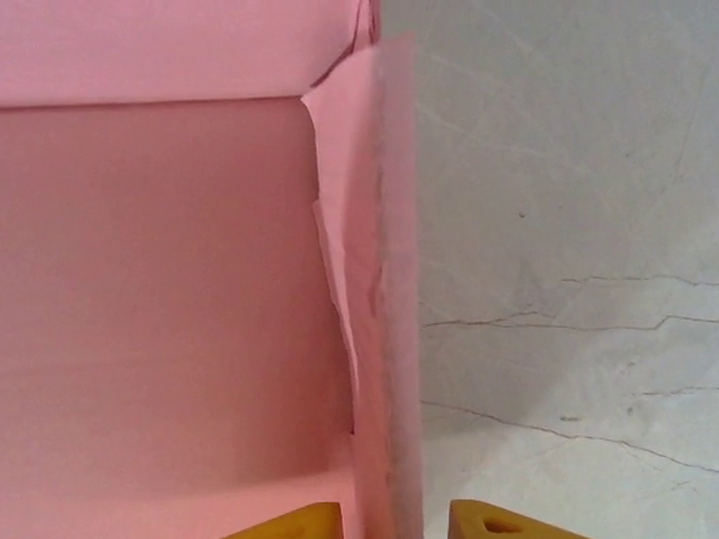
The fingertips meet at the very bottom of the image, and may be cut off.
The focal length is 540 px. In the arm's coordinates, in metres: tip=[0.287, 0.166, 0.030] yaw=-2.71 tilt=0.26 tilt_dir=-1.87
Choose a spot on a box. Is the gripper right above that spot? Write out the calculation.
Box: at (149, 302)
Spot straight below the gripper: (395, 531)
Offset right in the picture ≈ -0.039 m
Offset up in the picture ≈ 0.039 m
Picture right, in the arm's axes = (cos(yaw), sin(yaw)) = (cos(-2.71), sin(-2.71)) = (-0.908, -0.418)
Picture up, in the arm's axes = (-sin(yaw), cos(yaw)) = (0.418, -0.908)
Move = offset right × picture right + offset up × picture up = -0.039 × (-0.908, -0.418) + 0.039 × (0.418, -0.908) = (0.052, -0.019) m
Goal = tip + move = (0.287, 0.166) + (0.052, -0.019) = (0.339, 0.147) m
Length of the move = √(0.052² + (-0.019)²) = 0.055 m
Lined up (within 0.02 m)? 0.055 ≥ 0.02, so no
